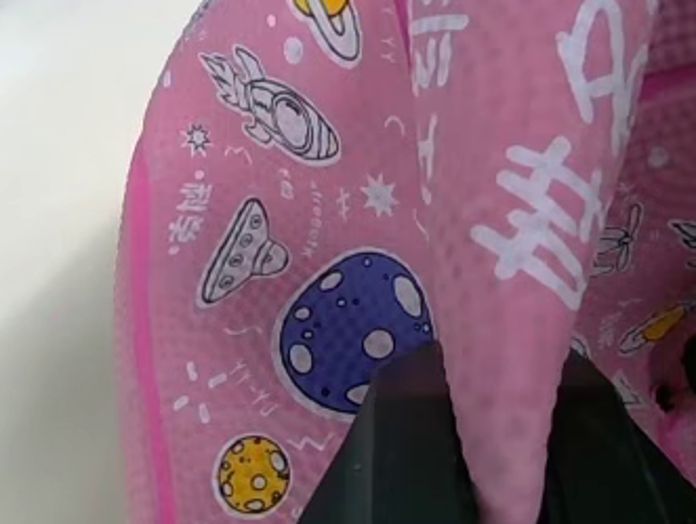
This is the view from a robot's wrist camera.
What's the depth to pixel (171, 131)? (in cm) Approx. 13.5cm
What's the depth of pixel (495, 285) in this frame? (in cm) Approx. 6.2cm
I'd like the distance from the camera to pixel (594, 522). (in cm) Approx. 5.8cm
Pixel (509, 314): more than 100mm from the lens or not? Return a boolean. False
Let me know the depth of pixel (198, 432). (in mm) Approx. 114mm
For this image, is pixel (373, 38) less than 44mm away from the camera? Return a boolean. False
